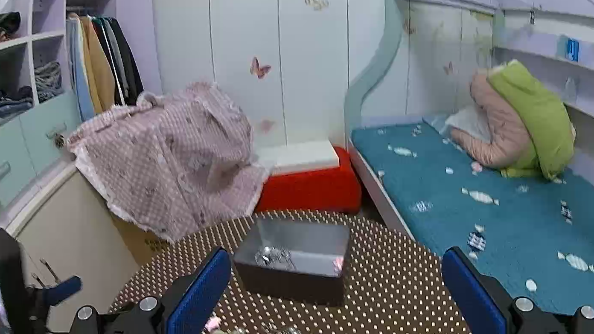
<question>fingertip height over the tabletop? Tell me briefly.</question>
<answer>To bring its tips level with the tabletop, the hand must descend 0.210 m.</answer>
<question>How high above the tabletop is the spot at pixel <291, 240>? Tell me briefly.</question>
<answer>Relative to the tabletop, the height of the spot at pixel <291, 240> is 0.066 m.</answer>
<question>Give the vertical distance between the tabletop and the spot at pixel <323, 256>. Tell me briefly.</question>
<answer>The spot at pixel <323, 256> is 0.067 m above the tabletop.</answer>
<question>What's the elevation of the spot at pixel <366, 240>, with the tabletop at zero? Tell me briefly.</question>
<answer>The spot at pixel <366, 240> is 0.000 m above the tabletop.</answer>
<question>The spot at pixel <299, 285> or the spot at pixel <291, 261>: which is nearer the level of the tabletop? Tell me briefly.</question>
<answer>The one that's lower is the spot at pixel <299, 285>.</answer>
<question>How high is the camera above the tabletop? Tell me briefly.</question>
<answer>The camera is 0.306 m above the tabletop.</answer>
